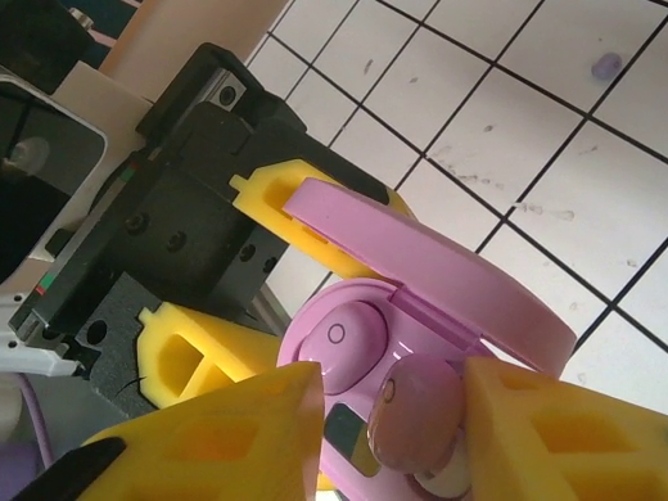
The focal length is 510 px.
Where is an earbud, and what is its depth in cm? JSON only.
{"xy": [348, 341], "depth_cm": 10.3}
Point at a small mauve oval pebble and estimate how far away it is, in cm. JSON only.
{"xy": [608, 67], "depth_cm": 37.3}
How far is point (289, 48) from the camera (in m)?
0.604
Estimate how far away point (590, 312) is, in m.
0.343
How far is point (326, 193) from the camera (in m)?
0.113
